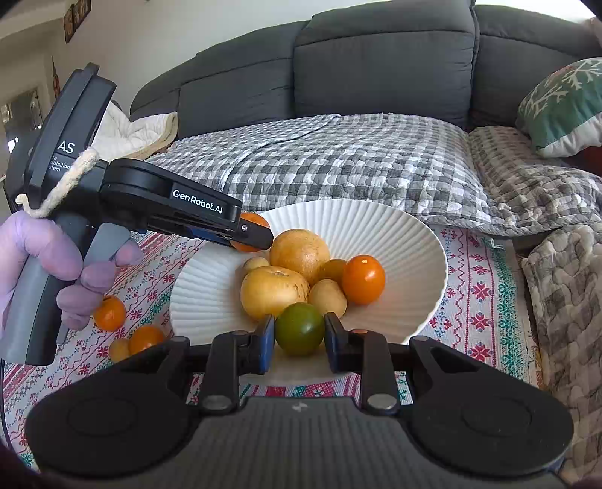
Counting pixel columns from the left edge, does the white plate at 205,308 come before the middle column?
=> Yes.
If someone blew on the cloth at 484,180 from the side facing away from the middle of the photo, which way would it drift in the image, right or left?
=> Left.
